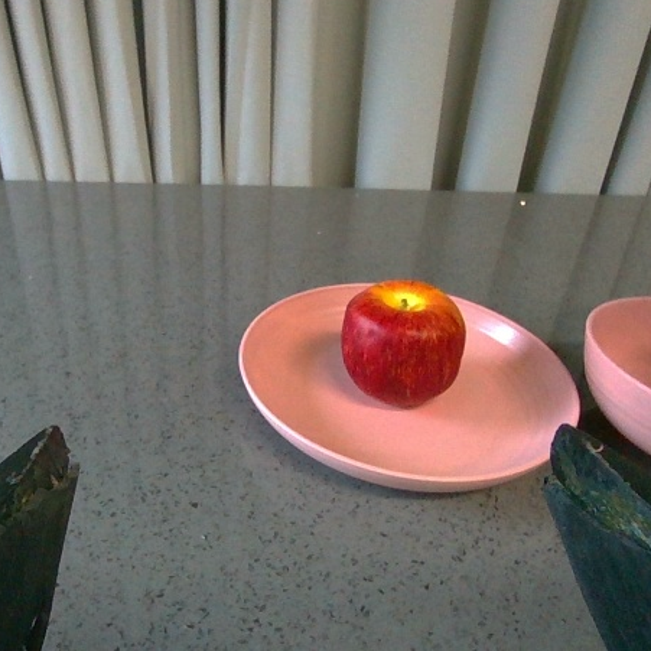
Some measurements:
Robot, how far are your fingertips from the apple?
about 22.1 cm
